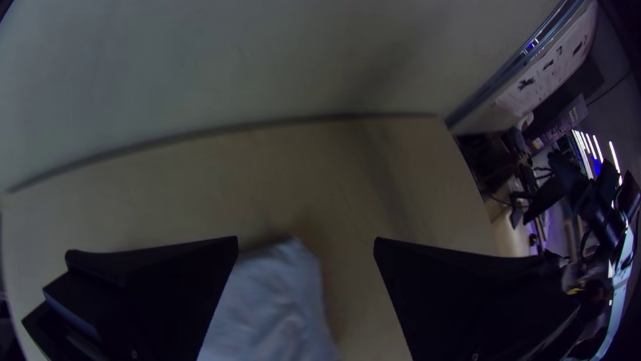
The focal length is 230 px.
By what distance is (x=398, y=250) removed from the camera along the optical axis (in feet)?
0.269

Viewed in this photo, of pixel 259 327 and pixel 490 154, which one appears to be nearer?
pixel 259 327

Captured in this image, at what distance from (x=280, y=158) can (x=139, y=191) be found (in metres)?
0.241

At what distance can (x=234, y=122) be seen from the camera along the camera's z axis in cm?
37.4

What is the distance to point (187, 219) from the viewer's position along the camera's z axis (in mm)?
295

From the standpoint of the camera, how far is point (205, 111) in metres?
0.326

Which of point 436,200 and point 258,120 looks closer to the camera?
point 258,120

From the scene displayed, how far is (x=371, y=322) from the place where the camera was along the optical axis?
0.318m

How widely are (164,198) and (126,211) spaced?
0.221ft

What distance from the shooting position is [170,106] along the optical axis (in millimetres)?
283

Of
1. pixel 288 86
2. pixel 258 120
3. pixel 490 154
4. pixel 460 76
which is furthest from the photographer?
pixel 490 154

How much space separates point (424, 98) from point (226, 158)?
505mm

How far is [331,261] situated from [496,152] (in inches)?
100.17

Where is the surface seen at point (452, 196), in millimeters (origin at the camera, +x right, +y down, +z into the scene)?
(384, 36, 519)

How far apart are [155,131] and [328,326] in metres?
0.405

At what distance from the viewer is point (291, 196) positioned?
368mm

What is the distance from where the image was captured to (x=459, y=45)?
1.138 feet

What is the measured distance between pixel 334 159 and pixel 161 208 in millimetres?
310

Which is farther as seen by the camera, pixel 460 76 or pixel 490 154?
pixel 490 154

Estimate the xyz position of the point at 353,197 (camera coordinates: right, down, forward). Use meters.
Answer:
(0.085, 0.026, 0.408)

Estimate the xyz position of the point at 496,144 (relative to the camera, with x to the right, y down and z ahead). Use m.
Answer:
(2.084, -0.430, 1.862)

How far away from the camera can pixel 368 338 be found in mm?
304

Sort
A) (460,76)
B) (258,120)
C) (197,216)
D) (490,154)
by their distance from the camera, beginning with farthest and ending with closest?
(490,154)
(460,76)
(258,120)
(197,216)
